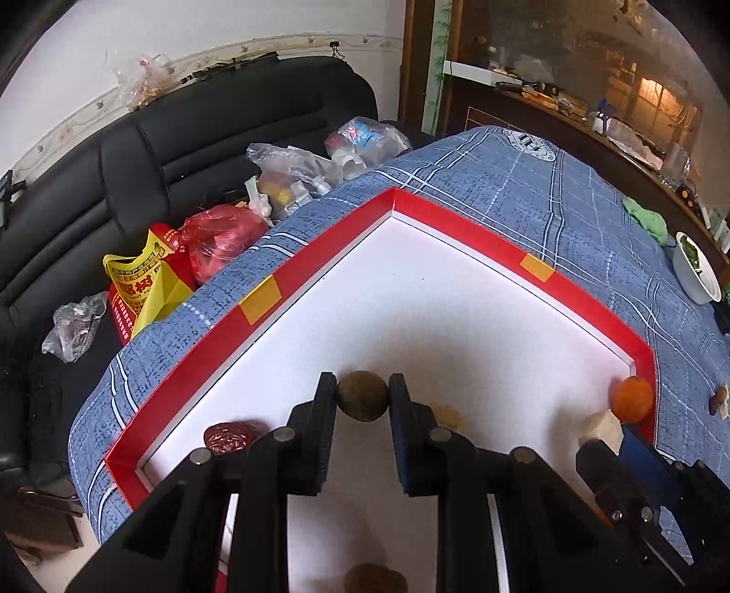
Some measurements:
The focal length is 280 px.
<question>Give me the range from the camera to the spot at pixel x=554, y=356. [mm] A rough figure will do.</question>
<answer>154 mm</answer>
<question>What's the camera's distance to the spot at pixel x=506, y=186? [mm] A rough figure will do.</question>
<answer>296 mm</answer>
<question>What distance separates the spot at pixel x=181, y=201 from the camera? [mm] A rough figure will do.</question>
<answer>672 mm</answer>
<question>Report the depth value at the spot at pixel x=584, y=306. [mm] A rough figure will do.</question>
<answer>161 mm</answer>
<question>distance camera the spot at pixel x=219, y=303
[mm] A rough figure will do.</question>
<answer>152 mm</answer>
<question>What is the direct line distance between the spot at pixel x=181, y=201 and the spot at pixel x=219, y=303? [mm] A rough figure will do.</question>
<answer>760 mm</answer>
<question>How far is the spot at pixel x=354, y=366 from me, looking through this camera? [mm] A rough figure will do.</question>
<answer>144 mm</answer>
